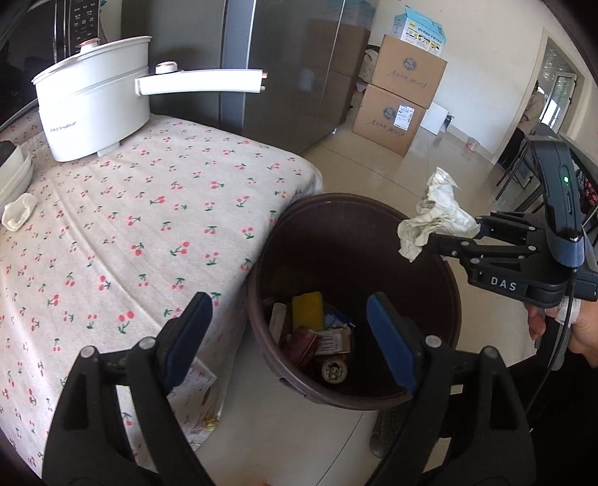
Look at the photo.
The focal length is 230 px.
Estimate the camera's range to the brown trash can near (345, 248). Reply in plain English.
Roughly 363 mm.
